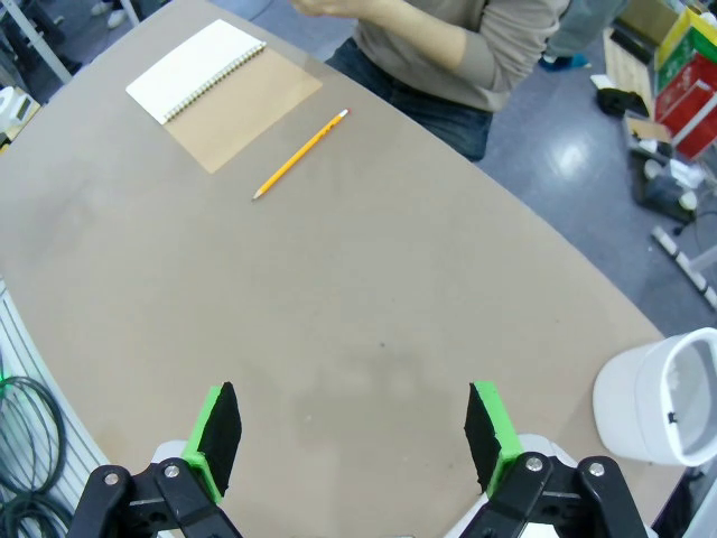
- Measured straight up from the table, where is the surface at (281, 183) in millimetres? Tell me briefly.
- Its height is 0mm.
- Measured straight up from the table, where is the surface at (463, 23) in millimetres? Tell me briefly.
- It's 33mm up.
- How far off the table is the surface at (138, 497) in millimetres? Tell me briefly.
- It's 354mm up.
